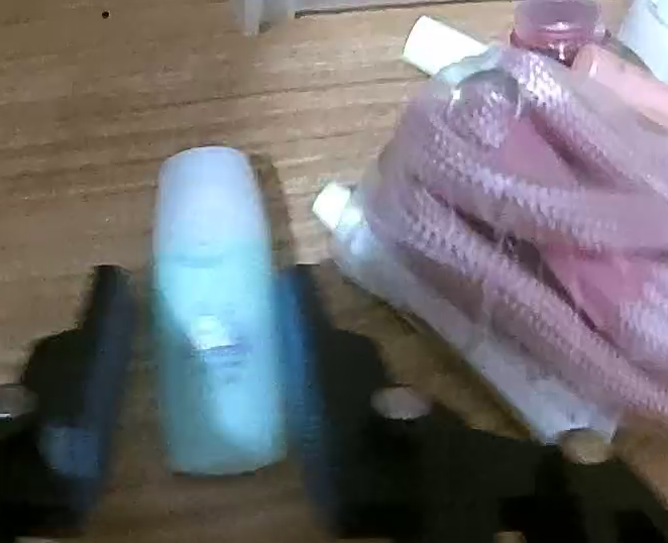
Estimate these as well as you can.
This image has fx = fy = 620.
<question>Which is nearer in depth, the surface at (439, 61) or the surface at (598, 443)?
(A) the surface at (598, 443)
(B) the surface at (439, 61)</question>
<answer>(A) the surface at (598, 443)</answer>
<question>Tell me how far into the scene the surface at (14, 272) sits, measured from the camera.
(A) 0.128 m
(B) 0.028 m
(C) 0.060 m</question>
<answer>(A) 0.128 m</answer>
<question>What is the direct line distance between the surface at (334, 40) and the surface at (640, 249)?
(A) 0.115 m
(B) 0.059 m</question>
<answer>(A) 0.115 m</answer>
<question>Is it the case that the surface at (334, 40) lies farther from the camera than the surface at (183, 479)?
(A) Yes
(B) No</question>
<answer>(A) Yes</answer>
